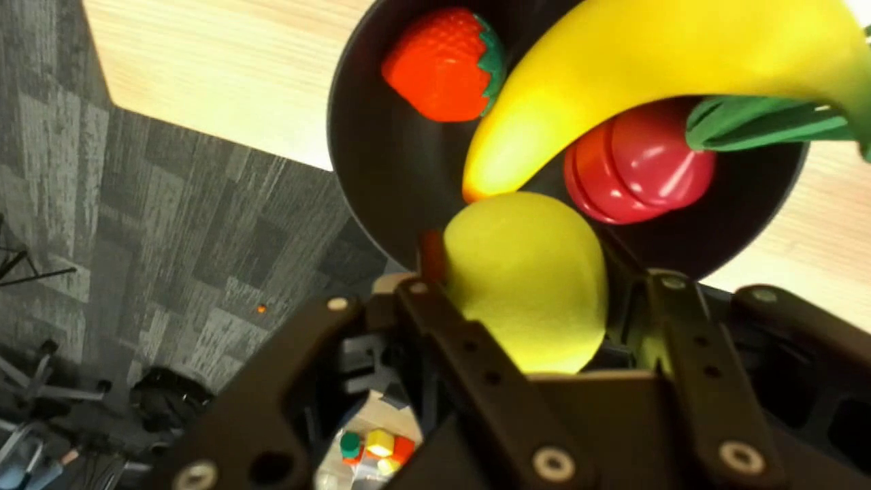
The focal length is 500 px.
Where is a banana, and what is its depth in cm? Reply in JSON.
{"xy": [633, 61], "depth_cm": 14.2}
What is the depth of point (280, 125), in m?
0.284
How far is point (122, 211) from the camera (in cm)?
152.9
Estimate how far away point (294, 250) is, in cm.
146.8
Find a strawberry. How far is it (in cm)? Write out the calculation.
Position in the image: (443, 67)
Endpoints: (409, 28), (492, 102)
Apparent span = sqrt((492 - 409)**2 + (102 - 28)**2) = 111 px
Physical span ~ 4.3 cm
Distance from the camera = focal length * physical span / apparent span = 500 * 4.3 / 111 = 19.4 cm
